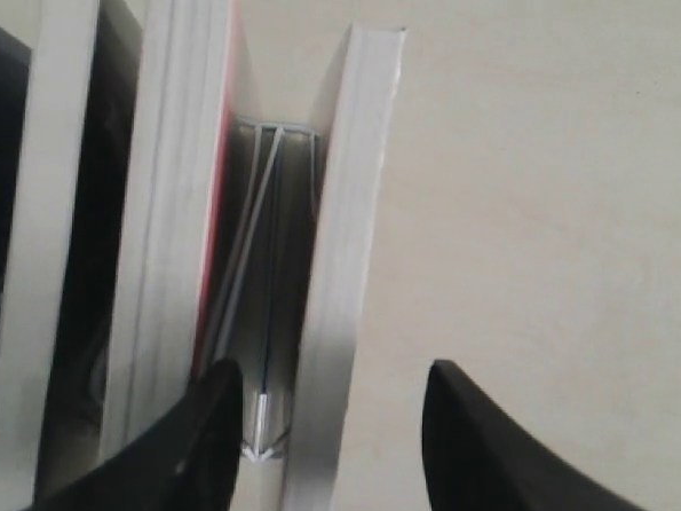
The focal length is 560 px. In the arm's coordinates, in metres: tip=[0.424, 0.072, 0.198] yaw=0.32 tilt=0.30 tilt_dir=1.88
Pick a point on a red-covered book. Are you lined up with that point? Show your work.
Red-covered book: pixel (183, 172)
Going straight down, the gripper lands at: (337, 400)
Error right in the picture ~ -0.032 m
Error up in the picture ~ 0.047 m
Picture right, in the arm's axes = (cos(yaw), sin(yaw)) = (cos(0.32), sin(0.32)) = (0.949, 0.315)
Picture up, in the arm's axes = (-sin(yaw), cos(yaw)) = (-0.315, 0.949)
Move = error right * picture right + error up * picture up = -0.032 * (0.949, 0.315) + 0.047 * (-0.315, 0.949) = (-0.045, 0.035) m
Goal = tip + move = (0.424, 0.072) + (-0.045, 0.035) = (0.379, 0.107) m
Distance to move = sqrt((-0.045)**2 + 0.035**2) = 0.057 m
Lined up (within 0.02 m)? 0.057 >= 0.02, so no
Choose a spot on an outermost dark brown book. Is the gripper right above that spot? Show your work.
Outermost dark brown book: pixel (345, 229)
Going straight down, the gripper lands at: (337, 400)
Error right in the picture ~ 0.000 m
Error up in the picture ~ 0.036 m
Picture right, in the arm's axes = (cos(yaw), sin(yaw)) = (cos(0.32), sin(0.32)) = (0.949, 0.315)
Picture up, in the arm's axes = (-sin(yaw), cos(yaw)) = (-0.315, 0.949)
Move = error right * picture right + error up * picture up = 0.000 * (0.949, 0.315) + 0.036 * (-0.315, 0.949) = (-0.011, 0.034) m
Goal = tip + move = (0.424, 0.072) + (-0.011, 0.034) = (0.413, 0.106) m
Distance to move = sqrt((-0.011)**2 + 0.034**2) = 0.036 m
Lined up (within 0.02 m)? 0.036 >= 0.02, so no
